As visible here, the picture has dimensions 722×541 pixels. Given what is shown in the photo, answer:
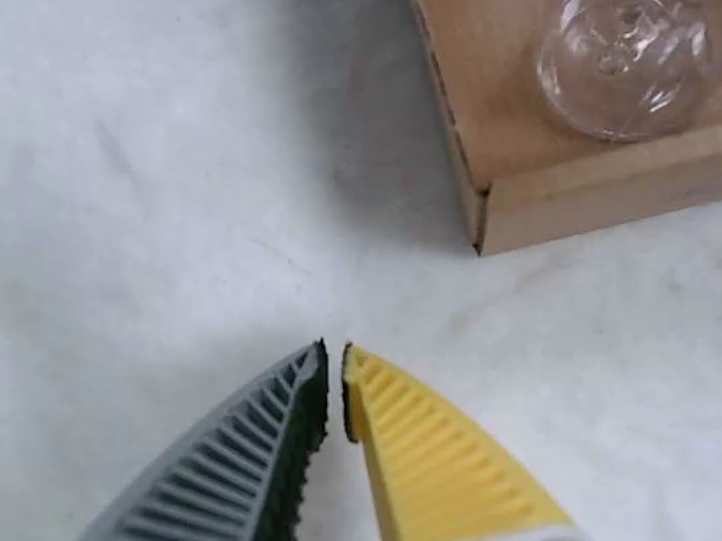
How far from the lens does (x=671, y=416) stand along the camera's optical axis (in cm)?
15.0

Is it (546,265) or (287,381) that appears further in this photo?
(546,265)

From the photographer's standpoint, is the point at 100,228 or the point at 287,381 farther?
the point at 100,228

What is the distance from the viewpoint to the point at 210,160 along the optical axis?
0.19m

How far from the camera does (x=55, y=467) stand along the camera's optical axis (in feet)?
0.58

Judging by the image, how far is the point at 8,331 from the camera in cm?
18.6

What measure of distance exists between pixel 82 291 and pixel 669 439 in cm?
16.8

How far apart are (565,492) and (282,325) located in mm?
86

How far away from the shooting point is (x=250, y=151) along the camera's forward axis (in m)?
0.18

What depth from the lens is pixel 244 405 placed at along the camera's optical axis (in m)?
0.11

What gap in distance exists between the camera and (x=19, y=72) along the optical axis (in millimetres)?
206

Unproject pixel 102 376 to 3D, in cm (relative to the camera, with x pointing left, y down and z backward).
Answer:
(7.5, 3.1, -17.8)

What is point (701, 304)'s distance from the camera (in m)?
0.15

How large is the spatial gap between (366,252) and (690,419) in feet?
0.30

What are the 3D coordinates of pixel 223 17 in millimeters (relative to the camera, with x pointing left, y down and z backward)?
(45, -83, -198)

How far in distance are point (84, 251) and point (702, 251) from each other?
177 millimetres

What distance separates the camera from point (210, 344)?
0.571ft

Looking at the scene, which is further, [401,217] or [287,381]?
[401,217]

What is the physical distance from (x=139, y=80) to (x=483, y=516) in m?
0.17

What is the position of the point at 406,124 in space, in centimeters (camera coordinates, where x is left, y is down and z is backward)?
(-1.4, -4.4, -18.0)

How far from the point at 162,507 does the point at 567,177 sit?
0.10 meters
